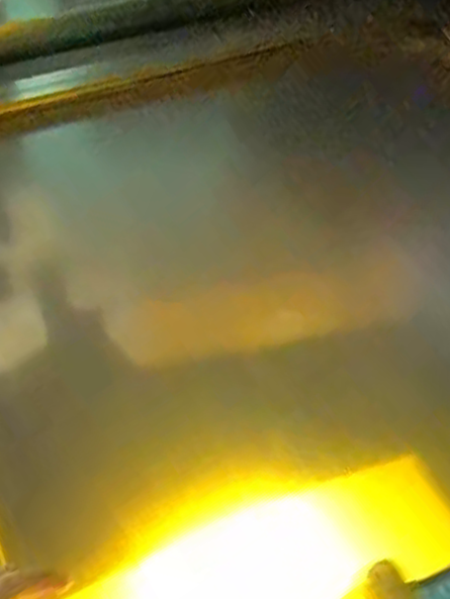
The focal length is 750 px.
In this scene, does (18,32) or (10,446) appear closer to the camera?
(18,32)

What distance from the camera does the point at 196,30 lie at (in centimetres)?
93.8

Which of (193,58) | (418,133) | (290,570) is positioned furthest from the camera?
(418,133)

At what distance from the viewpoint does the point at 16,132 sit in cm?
88.2

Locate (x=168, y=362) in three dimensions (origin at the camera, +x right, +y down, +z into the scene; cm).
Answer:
(-8.1, 8.8, 105.7)

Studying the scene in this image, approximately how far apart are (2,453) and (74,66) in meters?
0.535

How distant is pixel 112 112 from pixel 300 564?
0.584 m

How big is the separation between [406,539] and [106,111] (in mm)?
614

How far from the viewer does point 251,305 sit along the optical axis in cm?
107.0

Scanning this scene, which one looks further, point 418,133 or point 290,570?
point 418,133

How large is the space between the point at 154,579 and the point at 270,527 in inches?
5.61

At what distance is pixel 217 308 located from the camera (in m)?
1.063

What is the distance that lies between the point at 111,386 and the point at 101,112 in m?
0.376

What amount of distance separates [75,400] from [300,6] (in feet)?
2.022

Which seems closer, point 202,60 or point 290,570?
point 290,570

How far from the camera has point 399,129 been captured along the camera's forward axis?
1.052m

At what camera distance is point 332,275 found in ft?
3.450

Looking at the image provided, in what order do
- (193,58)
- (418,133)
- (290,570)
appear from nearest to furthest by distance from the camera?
(290,570)
(193,58)
(418,133)

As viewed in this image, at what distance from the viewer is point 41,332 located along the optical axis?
1012 millimetres

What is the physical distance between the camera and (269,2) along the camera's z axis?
95.7 centimetres

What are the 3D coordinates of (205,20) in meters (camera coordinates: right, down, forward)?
(-0.025, -0.352, 0.933)

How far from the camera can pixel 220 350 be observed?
1065mm

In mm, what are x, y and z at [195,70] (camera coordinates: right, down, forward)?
(-38, -296, 955)
